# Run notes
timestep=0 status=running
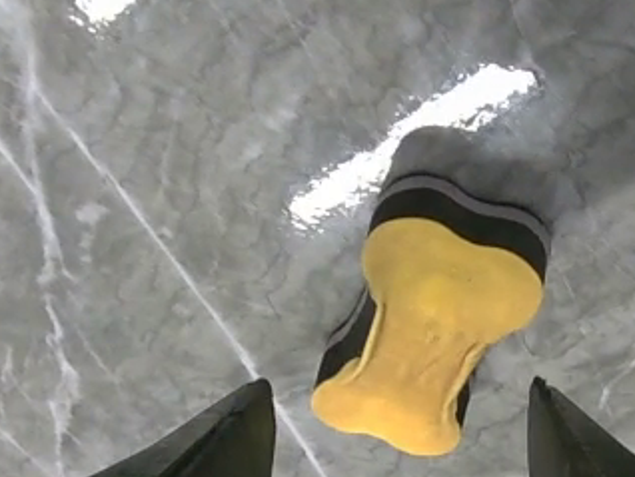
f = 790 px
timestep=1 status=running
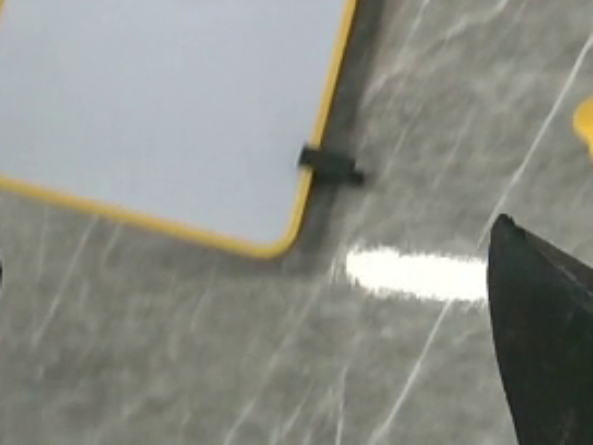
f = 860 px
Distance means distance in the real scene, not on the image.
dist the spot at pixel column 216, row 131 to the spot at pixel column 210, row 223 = 5.4 cm.
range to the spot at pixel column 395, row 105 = 50.2 cm.
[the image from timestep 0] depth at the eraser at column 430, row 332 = 16.7 cm.
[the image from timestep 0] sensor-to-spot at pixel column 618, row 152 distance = 15.0 cm.
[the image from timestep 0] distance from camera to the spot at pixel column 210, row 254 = 19.6 cm.
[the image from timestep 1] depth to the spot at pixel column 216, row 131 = 49.7 cm.
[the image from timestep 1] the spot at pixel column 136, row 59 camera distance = 49.7 cm.
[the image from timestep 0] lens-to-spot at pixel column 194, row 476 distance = 10.1 cm.
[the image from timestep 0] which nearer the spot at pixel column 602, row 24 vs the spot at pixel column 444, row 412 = The spot at pixel column 602, row 24.
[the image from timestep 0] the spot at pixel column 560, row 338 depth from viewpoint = 18.4 cm.
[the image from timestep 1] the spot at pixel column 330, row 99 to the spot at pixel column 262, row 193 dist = 6.8 cm.
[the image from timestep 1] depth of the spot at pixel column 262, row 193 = 49.5 cm.
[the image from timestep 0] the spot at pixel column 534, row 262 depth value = 15.3 cm.
